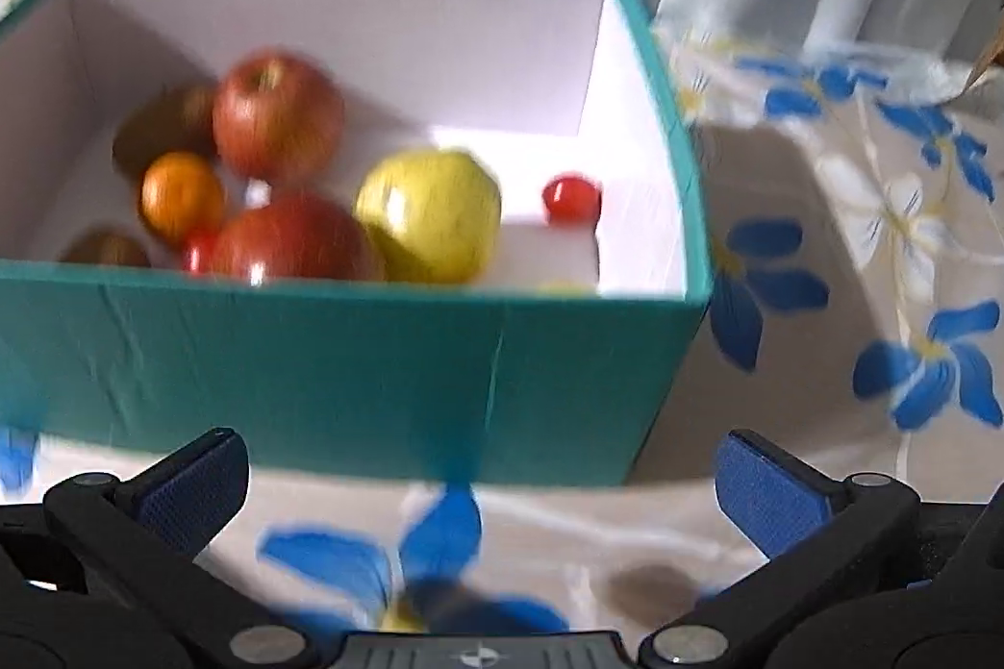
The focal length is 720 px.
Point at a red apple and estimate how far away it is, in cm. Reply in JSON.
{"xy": [279, 113], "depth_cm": 30.7}
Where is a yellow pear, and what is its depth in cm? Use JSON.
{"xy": [429, 205], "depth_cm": 26.7}
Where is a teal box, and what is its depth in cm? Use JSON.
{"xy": [536, 374], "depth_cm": 19.3}
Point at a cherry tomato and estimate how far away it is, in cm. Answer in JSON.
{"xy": [573, 201], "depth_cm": 32.8}
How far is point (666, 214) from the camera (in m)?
0.221
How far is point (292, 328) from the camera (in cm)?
17.8
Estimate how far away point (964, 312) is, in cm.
30.9
